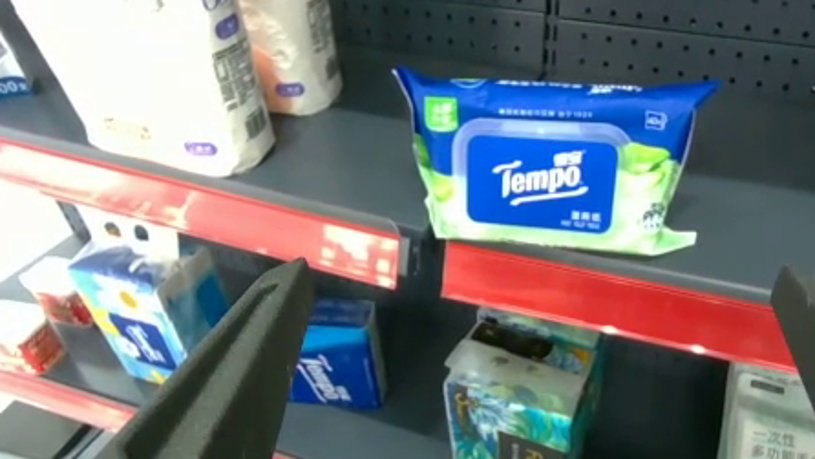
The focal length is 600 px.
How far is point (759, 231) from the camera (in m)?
0.42
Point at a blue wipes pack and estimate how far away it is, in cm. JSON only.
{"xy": [547, 154], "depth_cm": 37.6}
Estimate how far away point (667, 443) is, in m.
0.76
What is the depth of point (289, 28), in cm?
49.3
